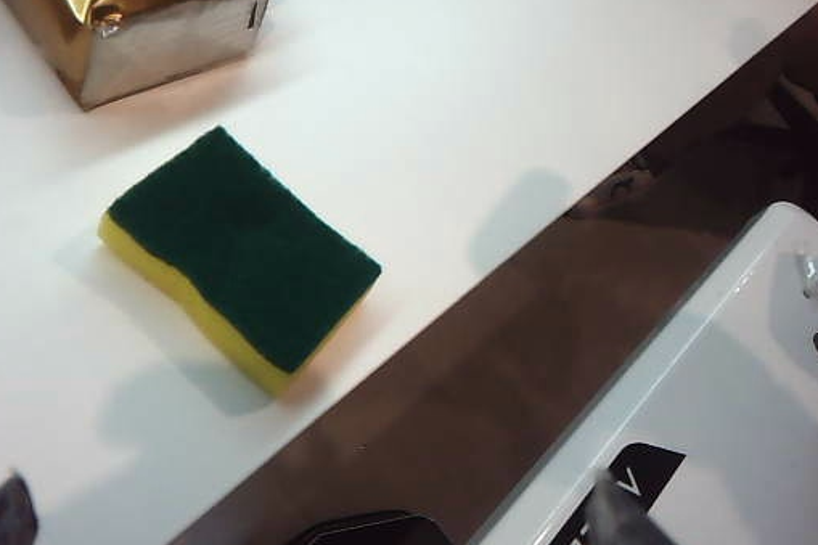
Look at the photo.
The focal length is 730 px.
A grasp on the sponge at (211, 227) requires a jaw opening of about 6.9 centimeters.
